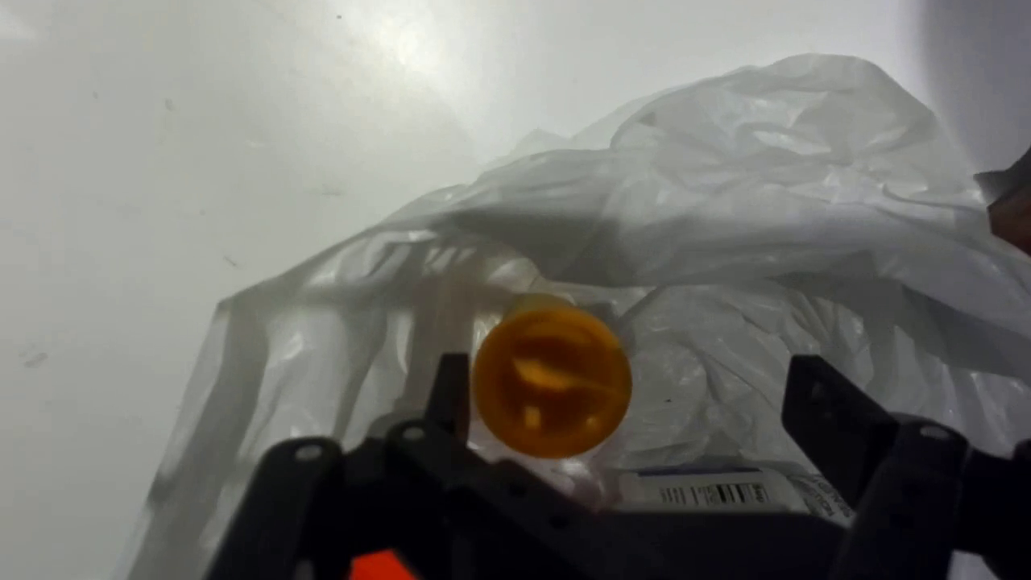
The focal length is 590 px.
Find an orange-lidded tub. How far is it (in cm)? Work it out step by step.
Position in the image: (552, 383)
Endpoints: (487, 335), (616, 428)
Size in pixels = √((616 − 487)² + (428 − 335)²) = 159 px
Actual size ≈ 5.1 cm
Distance from the camera = focal length × actual size ÷ size in pixels = 590 × 5.1 ÷ 159 = 18.9 cm
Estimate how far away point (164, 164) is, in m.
0.23
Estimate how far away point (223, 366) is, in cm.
13.7
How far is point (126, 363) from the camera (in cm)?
24.5
